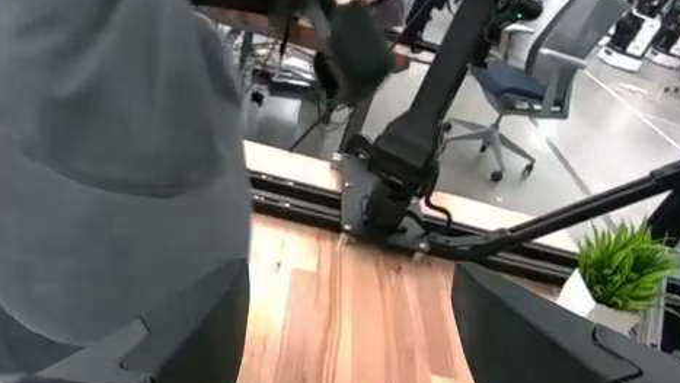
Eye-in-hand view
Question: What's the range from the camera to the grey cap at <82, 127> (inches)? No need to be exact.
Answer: 8 in

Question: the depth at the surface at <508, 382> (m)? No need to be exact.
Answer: 0.08 m

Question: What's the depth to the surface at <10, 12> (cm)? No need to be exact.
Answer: 18 cm

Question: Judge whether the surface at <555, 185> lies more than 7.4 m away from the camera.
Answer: Nope

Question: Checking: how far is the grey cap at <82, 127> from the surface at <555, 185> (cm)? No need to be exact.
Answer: 340 cm

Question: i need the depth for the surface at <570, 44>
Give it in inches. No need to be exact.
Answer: 119 in

